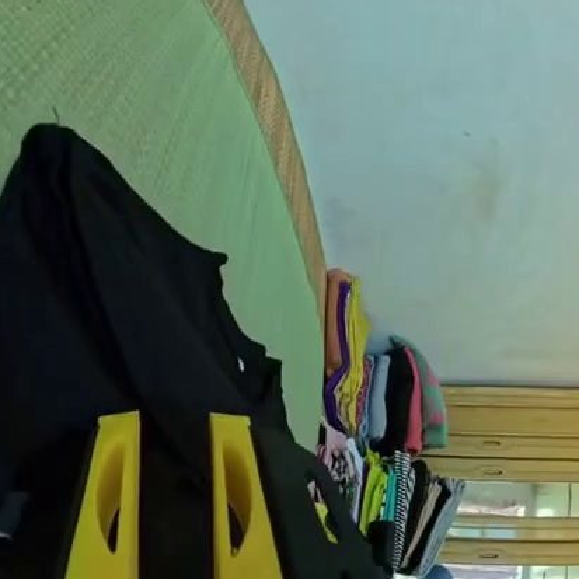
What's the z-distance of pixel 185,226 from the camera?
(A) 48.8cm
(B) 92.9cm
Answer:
A
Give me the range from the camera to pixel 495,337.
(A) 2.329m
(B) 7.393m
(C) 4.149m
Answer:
A
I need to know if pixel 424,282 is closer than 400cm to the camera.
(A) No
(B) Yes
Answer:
B
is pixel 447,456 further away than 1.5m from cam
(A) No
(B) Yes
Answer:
B
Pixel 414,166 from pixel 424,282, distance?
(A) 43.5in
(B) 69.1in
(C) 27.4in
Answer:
C
